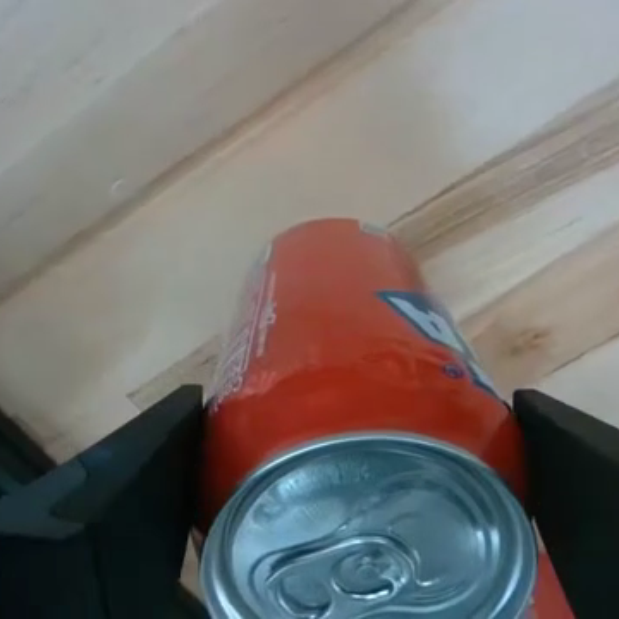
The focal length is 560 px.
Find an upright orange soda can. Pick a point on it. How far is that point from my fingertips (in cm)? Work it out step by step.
Where the fingertips would meet: pixel (361, 412), depth ~ 11.0 cm
Upright orange soda can: pixel (346, 437), depth ~ 7.8 cm
Forward = object depth - fingertip depth = 7.8 - 11.0 = -3.2 cm
Right of the fingertips ~ -0.5 cm
Down from the fingertips ~ -0.2 cm
Distance = sqrt(forward**2 + right**2 + down**2) = sqrt((-3.2)**2 + (-0.5)**2 + (-0.2)**2) = 3.2 cm
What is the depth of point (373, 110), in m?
0.179
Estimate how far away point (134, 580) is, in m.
0.071
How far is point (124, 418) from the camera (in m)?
0.224
